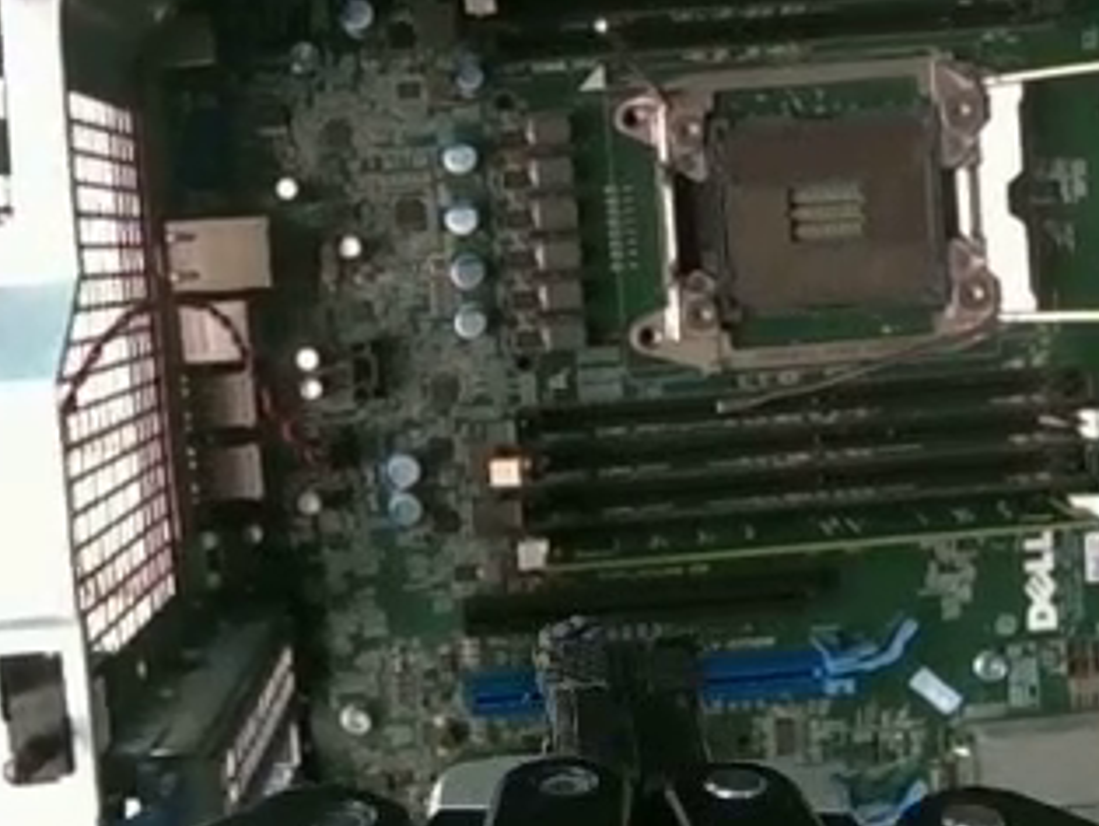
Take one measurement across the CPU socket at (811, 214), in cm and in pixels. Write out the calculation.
True span ≈ 7.5 cm
Opposite edges: (664, 226), (958, 204)
Span in pixels = √((958 − 664)² + (226 − 204)²) = 295 px
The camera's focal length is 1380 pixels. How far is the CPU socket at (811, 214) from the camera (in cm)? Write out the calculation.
Depth = focal length × true span ÷ span in pixels = 1380 × 7.5 ÷ 295 = 35.1 cm
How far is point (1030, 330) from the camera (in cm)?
35.3
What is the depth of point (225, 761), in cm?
26.1
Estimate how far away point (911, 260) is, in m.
0.350
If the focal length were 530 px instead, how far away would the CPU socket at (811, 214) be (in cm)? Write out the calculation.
Depth = focal length × true span ÷ span in pixels = 530 × 7.5 ÷ 295 = 13.5 cm
